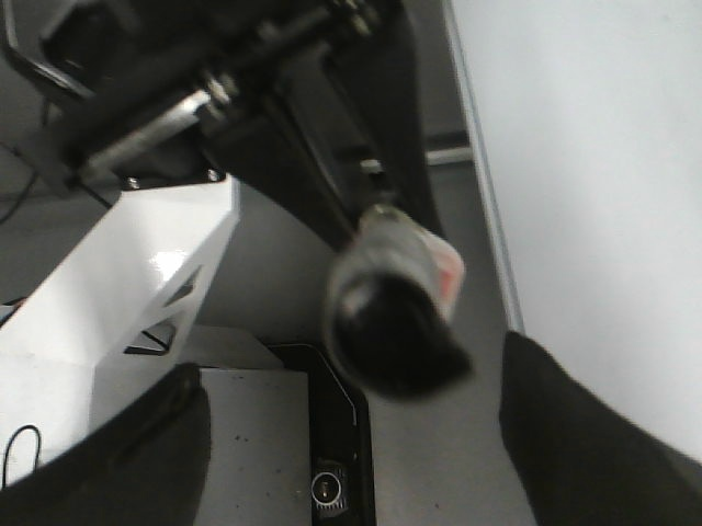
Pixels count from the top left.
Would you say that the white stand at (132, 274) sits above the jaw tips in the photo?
yes
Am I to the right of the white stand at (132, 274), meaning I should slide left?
yes
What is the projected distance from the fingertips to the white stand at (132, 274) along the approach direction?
about 36.0 centimeters
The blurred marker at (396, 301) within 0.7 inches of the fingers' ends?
no
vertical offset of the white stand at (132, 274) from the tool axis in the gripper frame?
down by 12.5 centimeters
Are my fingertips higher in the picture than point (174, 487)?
yes
